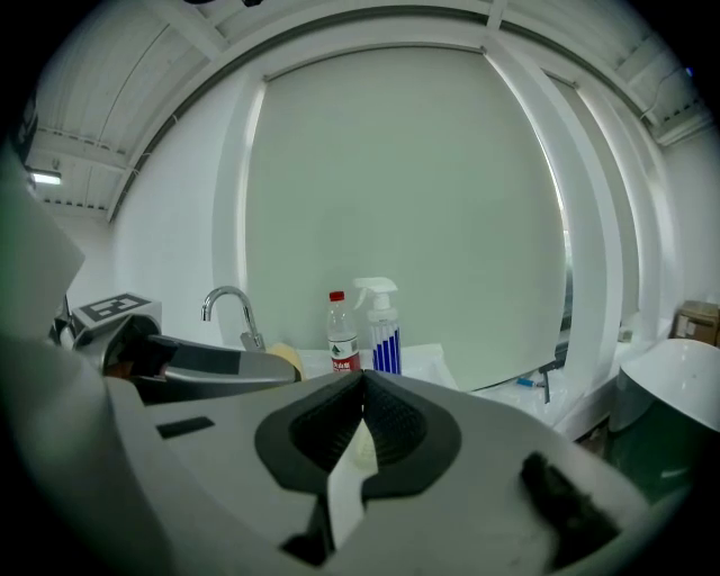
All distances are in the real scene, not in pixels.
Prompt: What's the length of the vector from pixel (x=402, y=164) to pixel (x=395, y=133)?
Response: Going straight from pixel (x=402, y=164) to pixel (x=395, y=133) covers 181 mm.

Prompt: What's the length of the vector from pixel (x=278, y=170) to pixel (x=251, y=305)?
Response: Going straight from pixel (x=278, y=170) to pixel (x=251, y=305) covers 647 mm.

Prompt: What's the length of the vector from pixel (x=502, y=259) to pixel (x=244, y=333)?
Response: Going straight from pixel (x=502, y=259) to pixel (x=244, y=333) covers 921 mm.

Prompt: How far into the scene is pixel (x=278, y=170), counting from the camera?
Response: From where the picture was taken, pixel (x=278, y=170) is about 664 mm away.

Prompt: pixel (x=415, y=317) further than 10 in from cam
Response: yes

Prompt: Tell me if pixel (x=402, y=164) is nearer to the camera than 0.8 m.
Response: yes

